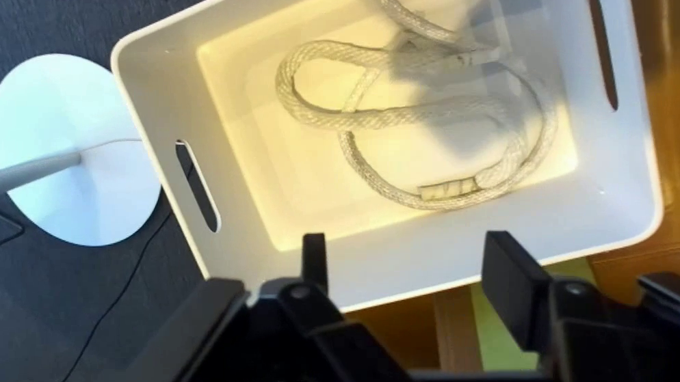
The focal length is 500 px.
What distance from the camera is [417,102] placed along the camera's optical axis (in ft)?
1.774

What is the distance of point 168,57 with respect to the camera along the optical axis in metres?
0.496

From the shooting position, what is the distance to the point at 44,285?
1563mm

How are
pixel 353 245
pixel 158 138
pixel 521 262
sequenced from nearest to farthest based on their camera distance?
pixel 521 262 → pixel 158 138 → pixel 353 245

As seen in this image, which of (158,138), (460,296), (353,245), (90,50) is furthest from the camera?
(90,50)

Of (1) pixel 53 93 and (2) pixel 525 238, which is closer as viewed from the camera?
(2) pixel 525 238

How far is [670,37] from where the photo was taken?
487 mm

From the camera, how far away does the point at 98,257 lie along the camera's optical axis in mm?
1483

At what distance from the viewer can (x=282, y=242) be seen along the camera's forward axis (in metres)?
0.613

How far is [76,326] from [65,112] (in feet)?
2.308

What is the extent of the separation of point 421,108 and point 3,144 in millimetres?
1385

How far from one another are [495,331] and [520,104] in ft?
0.766

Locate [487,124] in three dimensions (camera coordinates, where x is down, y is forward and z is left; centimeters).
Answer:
(-7.1, 54.0, -15.6)

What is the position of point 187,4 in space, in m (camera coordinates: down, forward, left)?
(-0.451, 1.217, 0.368)

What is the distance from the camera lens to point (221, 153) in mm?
556

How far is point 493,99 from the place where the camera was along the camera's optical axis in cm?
52.9

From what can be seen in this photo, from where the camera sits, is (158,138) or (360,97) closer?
(158,138)

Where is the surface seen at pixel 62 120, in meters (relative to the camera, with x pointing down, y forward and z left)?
(-0.193, 1.354, 0.759)

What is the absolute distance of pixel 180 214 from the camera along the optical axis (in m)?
0.447

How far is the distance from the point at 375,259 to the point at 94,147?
3.611 feet

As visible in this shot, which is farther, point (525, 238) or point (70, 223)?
point (70, 223)

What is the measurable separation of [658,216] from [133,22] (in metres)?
1.239

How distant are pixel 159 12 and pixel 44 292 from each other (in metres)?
0.976
